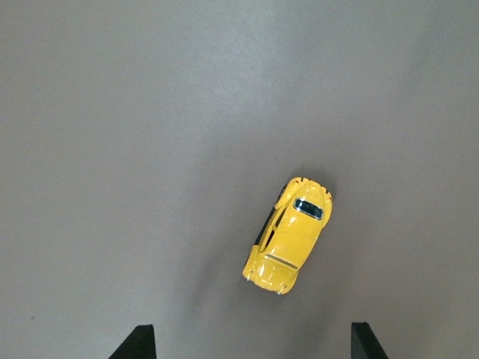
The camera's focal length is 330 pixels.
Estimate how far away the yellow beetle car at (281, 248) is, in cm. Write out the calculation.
True size ≈ 10.5 cm
Endpoints: (262, 287), (316, 183)
Apparent size = √((316 − 262)² + (287 − 183)²) = 117 px
Depth = focal length × true size / apparent size = 330 × 10.5 / 117 = 29.6 cm
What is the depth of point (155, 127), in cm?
28.9
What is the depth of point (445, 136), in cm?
30.4
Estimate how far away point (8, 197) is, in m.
0.294
